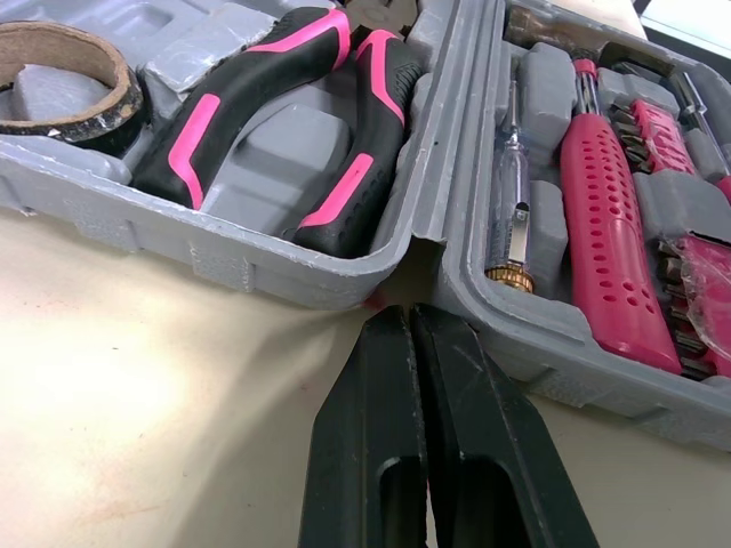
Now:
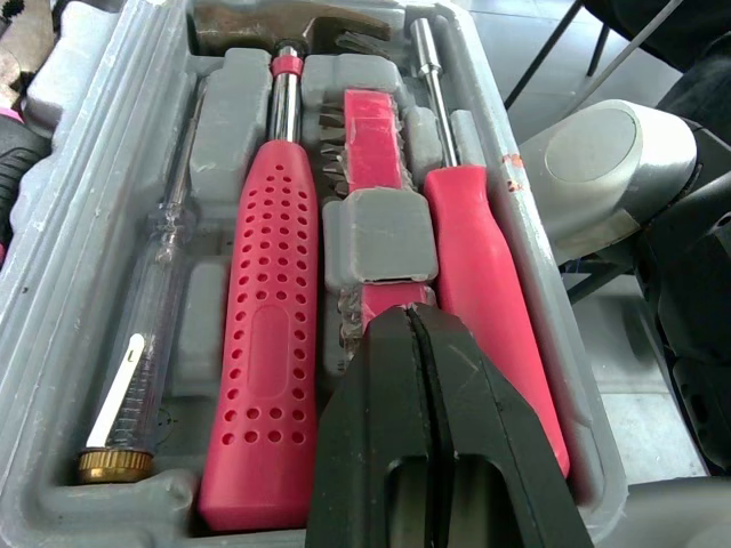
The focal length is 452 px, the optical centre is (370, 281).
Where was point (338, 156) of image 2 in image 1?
[637, 143]
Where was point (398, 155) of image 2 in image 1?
[689, 159]
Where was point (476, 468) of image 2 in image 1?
on the gripper
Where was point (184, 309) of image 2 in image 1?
[532, 207]
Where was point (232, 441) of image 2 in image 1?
[615, 300]
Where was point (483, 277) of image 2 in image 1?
out of view
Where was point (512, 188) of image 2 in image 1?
out of view
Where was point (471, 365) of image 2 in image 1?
on the gripper
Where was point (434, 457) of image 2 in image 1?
on the gripper
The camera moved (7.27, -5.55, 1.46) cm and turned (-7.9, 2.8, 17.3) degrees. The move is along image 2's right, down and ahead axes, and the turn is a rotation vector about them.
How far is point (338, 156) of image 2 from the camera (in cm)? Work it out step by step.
Same point in image 1: (637, 143)
Lens distortion: small
With the camera's turn undone = (637, 143) rotated by (7.9, -2.8, -17.3) degrees = (560, 2)
Disparity in x = 560 − 338 = 222 px
Pixels from centre = 560 − 370 = 190 px
Depth = (focal length × move right − pixels from centre × move ahead) / disparity = (452 × 7.27 − 190 × 1.46) / 222 = (3286.04 − 277.4) / 222 = 3008.64 / 222 = 13.6 cm
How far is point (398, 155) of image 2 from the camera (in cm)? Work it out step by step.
Same point in image 1: (689, 159)
Lens distortion: small
With the camera's turn undone = (689, 159) rotated by (7.9, -2.8, -17.3) degrees = (615, 4)
Disparity in x = 615 − 398 = 217 px
Pixels from centre = 615 − 370 = 245 px
Depth = (focal length × move right − pixels from centre × move ahead) / disparity = (452 × 7.27 − 245 × 1.46) / 217 = (3286.04 − 357.7) / 217 = 2928.34 / 217 = 13.5 cm
